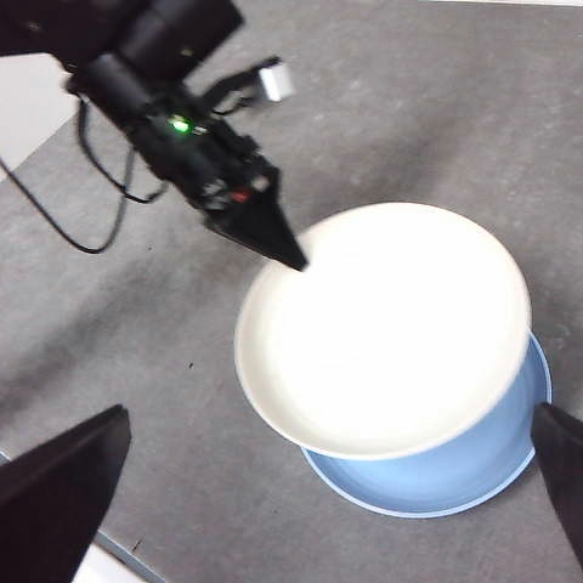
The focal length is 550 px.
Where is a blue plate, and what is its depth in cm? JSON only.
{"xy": [443, 480], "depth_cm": 39.8}
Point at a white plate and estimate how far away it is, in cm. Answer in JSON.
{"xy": [373, 352], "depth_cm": 37.0}
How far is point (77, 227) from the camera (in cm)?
67.9
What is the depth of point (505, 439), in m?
0.407
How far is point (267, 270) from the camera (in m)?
0.404
